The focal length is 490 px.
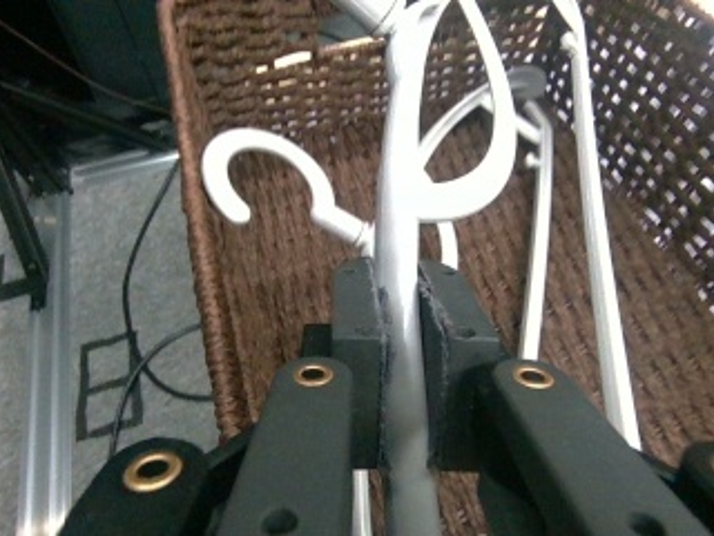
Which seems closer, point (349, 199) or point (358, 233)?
point (358, 233)

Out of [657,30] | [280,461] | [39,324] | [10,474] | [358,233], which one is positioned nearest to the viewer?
[280,461]

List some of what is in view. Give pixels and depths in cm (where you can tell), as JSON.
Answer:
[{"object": "white hanger", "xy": [402, 190]}, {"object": "basket wall", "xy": [257, 257], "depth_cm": 30.7}]

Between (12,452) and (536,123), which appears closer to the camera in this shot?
(536,123)

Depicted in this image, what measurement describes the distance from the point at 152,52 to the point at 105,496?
4.453 feet

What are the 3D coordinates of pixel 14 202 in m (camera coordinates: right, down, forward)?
(-0.748, -0.144, 1.041)

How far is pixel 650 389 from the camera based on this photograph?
10.20 inches

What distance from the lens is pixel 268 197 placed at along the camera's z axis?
33.2 cm

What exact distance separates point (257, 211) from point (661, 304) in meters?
0.255

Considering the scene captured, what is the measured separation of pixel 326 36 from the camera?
309 mm

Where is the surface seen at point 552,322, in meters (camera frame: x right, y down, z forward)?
(0.113, 0.032, 0.281)

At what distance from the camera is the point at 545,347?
0.897 ft

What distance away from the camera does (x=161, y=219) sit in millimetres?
1181

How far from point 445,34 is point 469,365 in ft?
1.008

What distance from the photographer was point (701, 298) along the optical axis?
0.925 feet

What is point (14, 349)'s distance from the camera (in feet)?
3.271

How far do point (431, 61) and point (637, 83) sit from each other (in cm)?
13.0

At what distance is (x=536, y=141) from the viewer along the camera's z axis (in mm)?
337
